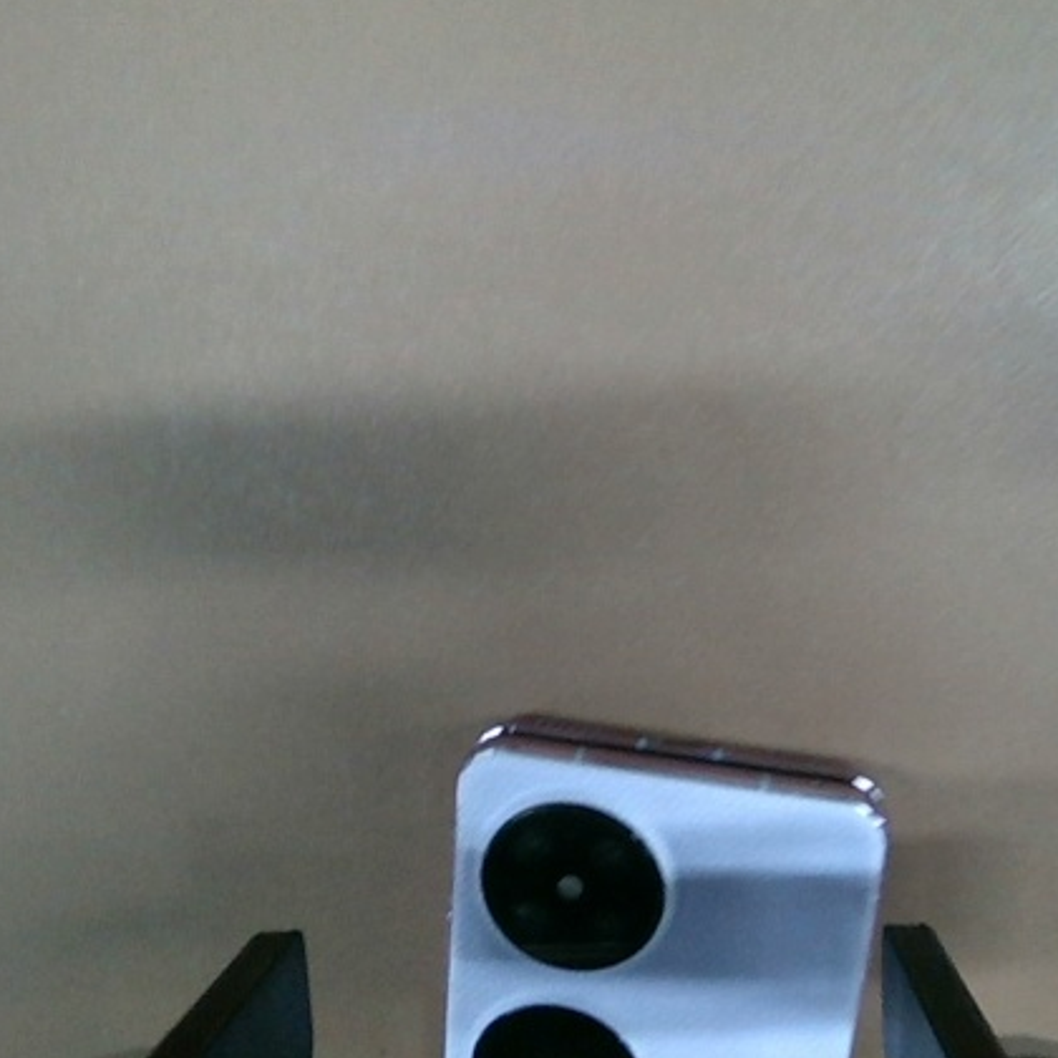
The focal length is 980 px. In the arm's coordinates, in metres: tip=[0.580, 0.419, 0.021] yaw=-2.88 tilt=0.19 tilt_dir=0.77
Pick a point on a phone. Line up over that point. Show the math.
Phone: pixel (661, 978)
Where the gripper would land: (601, 934)
Gap right in the image: about 0.010 m
Gap up in the image: about -0.009 m
Image right, in the arm's axes = (cos(yaw), sin(yaw)) = (cos(-2.88), sin(-2.88)) = (-0.966, -0.259)
Image up, in the arm's axes = (-sin(yaw), cos(yaw)) = (0.259, -0.966)
Move = gap right * image right + gap up * image up = 0.010 * (-0.966, -0.259) + (-0.009) * (0.259, -0.966) = (-0.012, 0.006) m
Goal = tip + move = (0.580, 0.419) + (-0.012, 0.006) = (0.568, 0.425) m
Length of the move = sqrt((-0.012)^2 + 0.006^2) = 0.013 m
Lined up before the move (within 0.02 m)? 0.013 < 0.02, so yes
